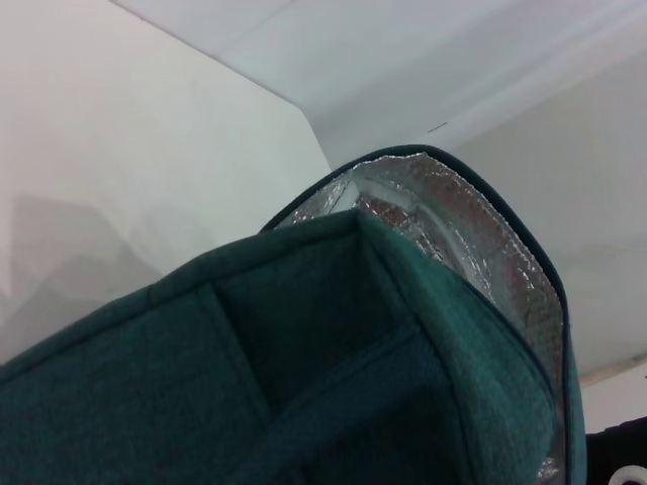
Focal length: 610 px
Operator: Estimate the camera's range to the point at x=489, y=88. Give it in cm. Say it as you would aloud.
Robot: one hundred eight centimetres
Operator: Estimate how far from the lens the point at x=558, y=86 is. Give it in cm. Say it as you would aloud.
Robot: one hundred twenty-six centimetres
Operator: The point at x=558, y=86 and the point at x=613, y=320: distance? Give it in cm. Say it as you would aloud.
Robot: fifty-three centimetres
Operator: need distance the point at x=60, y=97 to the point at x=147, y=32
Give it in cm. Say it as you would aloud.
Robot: seventeen centimetres
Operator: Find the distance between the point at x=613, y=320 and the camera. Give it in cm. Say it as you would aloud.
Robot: one hundred thirty-seven centimetres
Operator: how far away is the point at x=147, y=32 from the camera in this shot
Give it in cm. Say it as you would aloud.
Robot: fifty centimetres
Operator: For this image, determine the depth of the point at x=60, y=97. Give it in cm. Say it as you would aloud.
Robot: thirty-six centimetres
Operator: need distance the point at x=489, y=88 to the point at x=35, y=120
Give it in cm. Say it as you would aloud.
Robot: ninety centimetres
